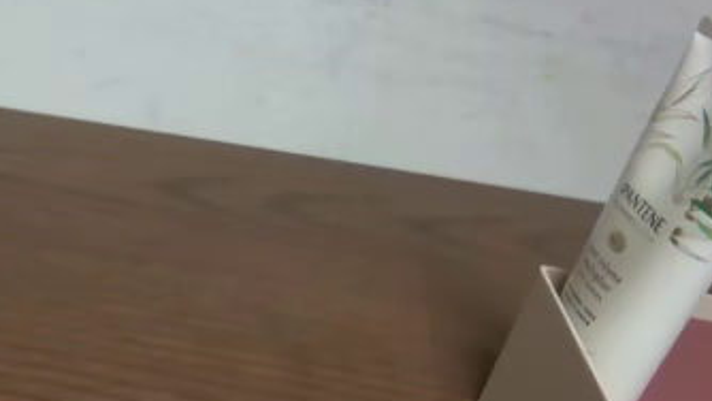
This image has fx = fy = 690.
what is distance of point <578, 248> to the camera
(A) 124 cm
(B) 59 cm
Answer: B
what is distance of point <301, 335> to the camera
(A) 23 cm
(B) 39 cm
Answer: B
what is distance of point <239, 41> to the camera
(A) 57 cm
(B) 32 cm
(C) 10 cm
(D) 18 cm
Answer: A
